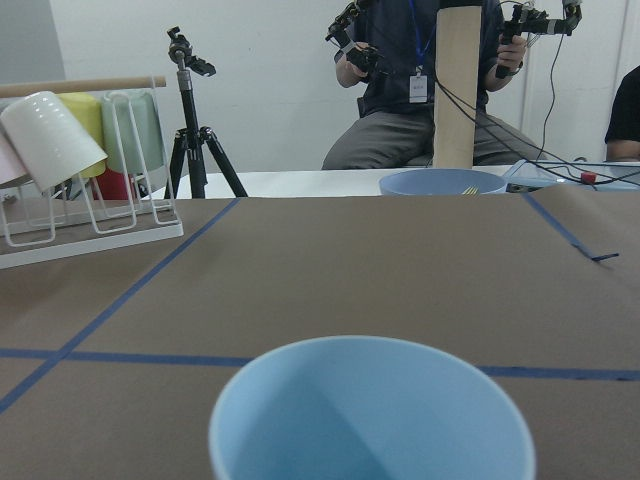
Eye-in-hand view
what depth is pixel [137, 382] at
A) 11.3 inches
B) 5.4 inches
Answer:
A) 11.3 inches
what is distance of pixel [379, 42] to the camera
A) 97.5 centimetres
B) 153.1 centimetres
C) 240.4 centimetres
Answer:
B) 153.1 centimetres
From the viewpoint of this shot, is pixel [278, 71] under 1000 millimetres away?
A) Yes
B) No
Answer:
B) No
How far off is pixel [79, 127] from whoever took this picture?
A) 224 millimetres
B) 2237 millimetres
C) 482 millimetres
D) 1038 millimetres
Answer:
C) 482 millimetres
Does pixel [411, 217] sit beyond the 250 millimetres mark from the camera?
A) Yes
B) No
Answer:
A) Yes
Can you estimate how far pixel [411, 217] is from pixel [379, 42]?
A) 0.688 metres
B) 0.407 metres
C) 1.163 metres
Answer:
C) 1.163 metres
